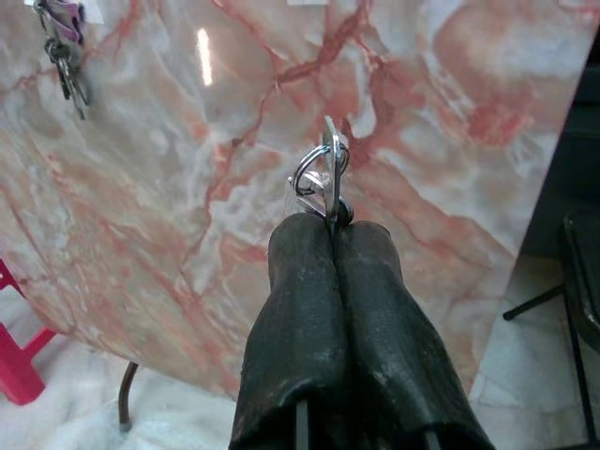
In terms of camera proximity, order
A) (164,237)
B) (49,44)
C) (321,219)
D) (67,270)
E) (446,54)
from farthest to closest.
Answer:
(67,270) → (164,237) → (49,44) → (446,54) → (321,219)

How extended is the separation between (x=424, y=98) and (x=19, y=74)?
45.4cm

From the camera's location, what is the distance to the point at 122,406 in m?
0.85

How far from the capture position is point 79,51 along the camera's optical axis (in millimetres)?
386

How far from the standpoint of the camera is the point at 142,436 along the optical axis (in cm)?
87.3

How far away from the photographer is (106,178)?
48.1cm

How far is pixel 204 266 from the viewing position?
502 mm

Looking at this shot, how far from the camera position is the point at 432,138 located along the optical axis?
0.30 meters

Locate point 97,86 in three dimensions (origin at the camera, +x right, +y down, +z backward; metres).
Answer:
(-0.219, -0.144, -0.403)

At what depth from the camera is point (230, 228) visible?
1.455 feet

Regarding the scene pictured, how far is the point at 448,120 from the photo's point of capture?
28.9cm

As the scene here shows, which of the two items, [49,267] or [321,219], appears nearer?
[321,219]

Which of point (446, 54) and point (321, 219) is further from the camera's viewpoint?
point (446, 54)

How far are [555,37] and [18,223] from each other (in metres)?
0.77

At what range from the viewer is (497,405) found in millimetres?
880

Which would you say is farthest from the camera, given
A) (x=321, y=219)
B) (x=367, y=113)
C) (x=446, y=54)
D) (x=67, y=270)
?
(x=67, y=270)

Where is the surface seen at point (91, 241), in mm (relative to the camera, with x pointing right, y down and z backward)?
(-324, 29, -580)

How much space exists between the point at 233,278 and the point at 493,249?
1.006 ft

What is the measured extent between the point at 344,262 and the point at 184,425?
980 mm

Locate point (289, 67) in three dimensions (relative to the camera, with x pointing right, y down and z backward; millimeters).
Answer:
(-11, -128, -313)

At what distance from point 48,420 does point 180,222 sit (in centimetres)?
80.7

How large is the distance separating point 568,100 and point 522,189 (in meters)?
0.07

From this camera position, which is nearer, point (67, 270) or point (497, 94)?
point (497, 94)
